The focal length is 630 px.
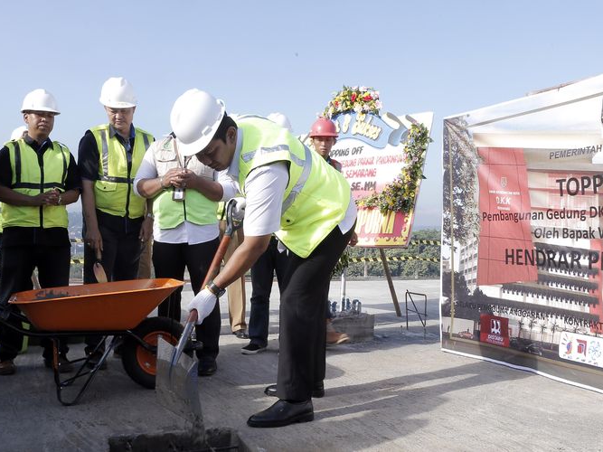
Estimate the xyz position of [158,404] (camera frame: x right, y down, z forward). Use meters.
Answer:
(-0.85, 1.07, 3.74)

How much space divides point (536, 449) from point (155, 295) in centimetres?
218

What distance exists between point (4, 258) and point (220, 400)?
6.13 ft

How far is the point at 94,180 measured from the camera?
182 inches

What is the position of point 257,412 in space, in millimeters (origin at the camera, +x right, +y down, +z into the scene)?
(-259, 1090, 3667)

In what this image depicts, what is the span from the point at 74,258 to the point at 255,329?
880 cm

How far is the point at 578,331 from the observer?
4.40 metres

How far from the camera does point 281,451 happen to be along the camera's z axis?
120 inches

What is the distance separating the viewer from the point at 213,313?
15.2ft

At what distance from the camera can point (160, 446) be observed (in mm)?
3149

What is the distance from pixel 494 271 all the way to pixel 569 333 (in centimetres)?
83

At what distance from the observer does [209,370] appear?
450cm

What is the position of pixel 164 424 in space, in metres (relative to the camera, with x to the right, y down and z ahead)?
(-0.74, 1.07, 3.39)

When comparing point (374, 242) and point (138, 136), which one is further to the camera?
point (374, 242)

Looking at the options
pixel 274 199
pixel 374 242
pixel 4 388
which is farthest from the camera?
pixel 374 242

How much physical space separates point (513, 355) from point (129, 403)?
2.96 metres

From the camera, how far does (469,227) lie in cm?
543

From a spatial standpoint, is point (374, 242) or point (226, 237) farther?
point (374, 242)

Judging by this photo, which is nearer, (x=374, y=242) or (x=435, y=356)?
(x=435, y=356)

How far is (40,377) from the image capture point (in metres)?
4.36

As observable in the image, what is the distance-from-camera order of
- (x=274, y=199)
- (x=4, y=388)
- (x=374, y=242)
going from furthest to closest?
(x=374, y=242), (x=4, y=388), (x=274, y=199)

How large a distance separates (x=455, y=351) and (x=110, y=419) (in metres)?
3.14

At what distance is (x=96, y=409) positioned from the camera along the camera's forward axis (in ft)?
12.0
